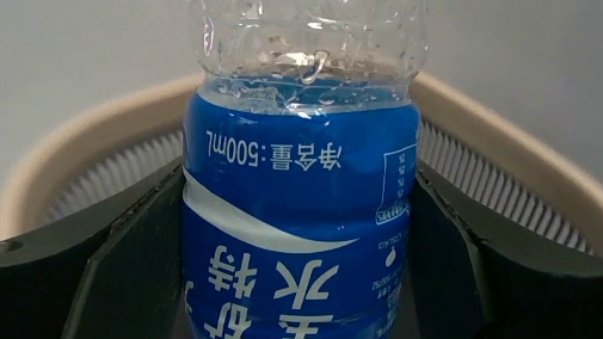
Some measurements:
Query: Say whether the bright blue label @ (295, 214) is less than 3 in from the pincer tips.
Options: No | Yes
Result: Yes
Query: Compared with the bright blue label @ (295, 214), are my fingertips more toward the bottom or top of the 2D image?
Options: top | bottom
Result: top
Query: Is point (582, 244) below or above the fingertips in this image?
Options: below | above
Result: below
